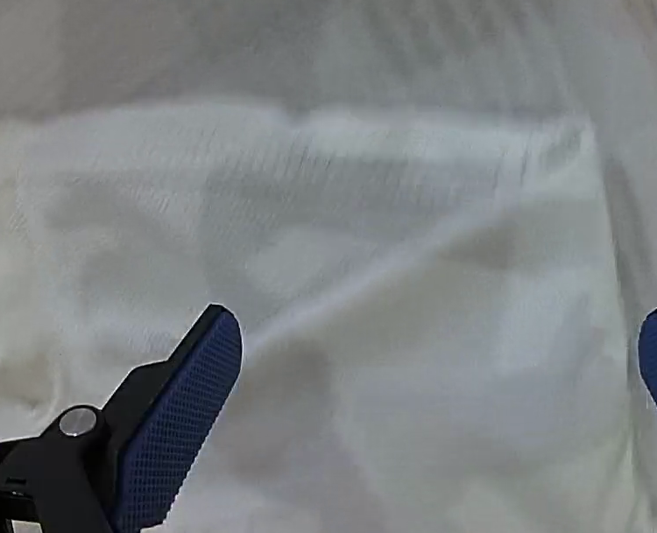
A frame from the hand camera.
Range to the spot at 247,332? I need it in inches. 7.7
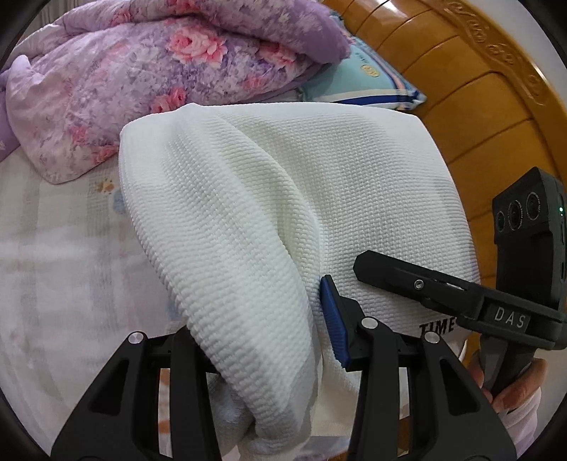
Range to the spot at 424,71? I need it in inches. 17.7
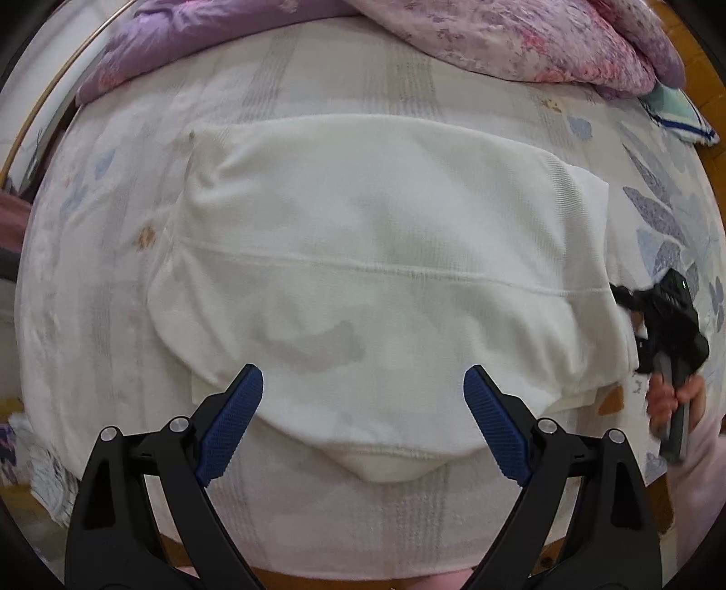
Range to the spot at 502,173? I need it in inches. 9.8
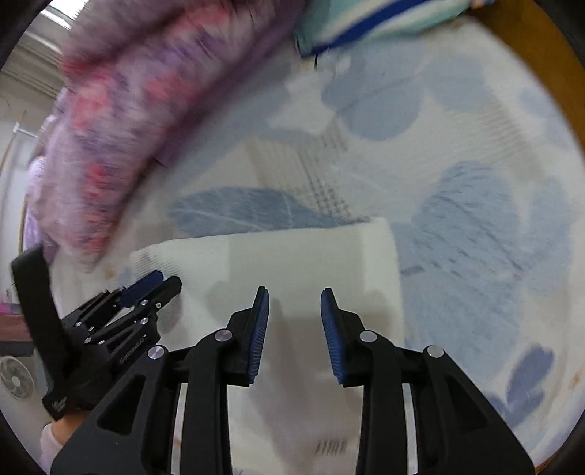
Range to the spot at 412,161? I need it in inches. 6.4
